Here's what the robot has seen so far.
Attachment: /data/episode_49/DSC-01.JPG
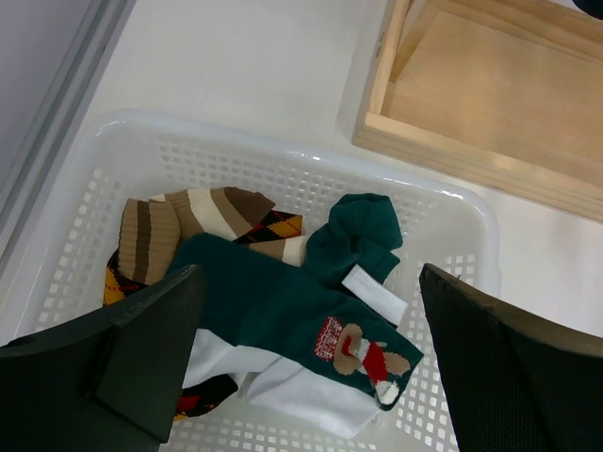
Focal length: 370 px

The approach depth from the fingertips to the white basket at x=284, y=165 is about 16 cm.
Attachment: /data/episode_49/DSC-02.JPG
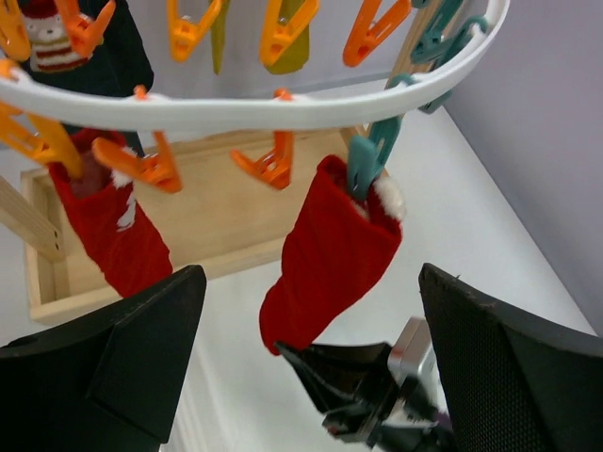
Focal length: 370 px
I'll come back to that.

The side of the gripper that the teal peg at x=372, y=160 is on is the right.
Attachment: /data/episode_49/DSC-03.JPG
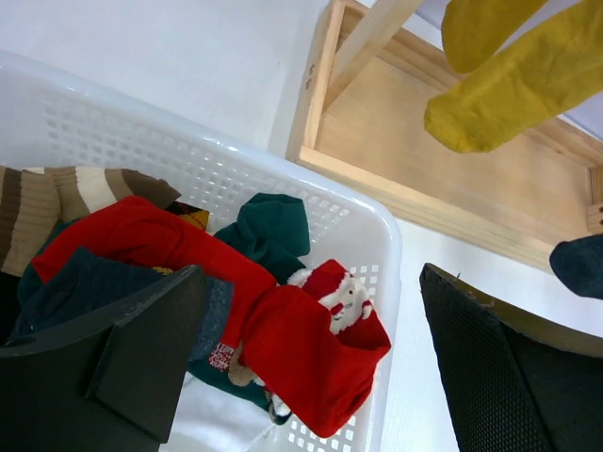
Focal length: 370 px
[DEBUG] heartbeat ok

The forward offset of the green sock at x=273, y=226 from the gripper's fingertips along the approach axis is 13 cm.
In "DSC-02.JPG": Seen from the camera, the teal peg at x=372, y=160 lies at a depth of 19 cm.
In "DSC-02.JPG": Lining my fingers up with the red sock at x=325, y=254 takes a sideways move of 1 cm to the right.
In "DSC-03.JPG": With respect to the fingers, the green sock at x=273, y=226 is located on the left.
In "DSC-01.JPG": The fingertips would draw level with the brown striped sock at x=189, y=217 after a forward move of 14 cm.
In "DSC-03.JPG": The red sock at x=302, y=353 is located 15 cm from the end effector's fingertips.
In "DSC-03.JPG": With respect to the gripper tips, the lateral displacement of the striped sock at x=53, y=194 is 19 cm to the left.
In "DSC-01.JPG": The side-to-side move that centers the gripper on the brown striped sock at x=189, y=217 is 11 cm to the left.
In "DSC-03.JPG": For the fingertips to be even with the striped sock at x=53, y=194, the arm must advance 11 cm.
